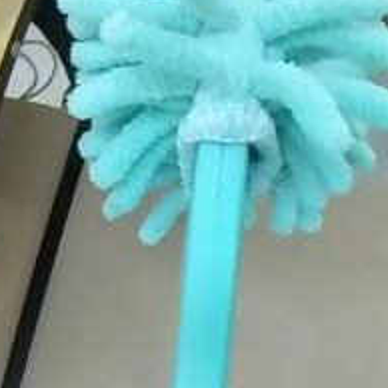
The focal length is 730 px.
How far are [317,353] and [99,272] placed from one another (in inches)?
5.51

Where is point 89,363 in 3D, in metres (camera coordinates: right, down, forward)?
(-0.063, 0.100, 0.425)

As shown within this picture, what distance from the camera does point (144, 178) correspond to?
0.15m

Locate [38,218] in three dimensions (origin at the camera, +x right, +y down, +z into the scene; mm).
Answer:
(-98, 14, 457)

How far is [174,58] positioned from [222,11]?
0.01 meters

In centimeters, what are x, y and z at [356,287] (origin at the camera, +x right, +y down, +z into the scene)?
(9.6, 5.3, 42.2)

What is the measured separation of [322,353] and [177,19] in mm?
311

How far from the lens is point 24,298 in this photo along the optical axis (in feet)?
1.45

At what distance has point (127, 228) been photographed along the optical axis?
44.9 cm

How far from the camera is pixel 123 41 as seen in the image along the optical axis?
0.13 meters

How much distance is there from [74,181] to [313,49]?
338 millimetres

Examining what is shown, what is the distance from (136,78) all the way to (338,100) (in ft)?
0.13

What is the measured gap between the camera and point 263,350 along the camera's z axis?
0.42 m

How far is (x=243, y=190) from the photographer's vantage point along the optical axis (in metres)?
0.13

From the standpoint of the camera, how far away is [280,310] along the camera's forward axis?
1.386ft

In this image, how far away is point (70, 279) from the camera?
17.42 inches

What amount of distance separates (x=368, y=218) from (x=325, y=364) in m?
0.09

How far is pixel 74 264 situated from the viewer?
0.45 meters
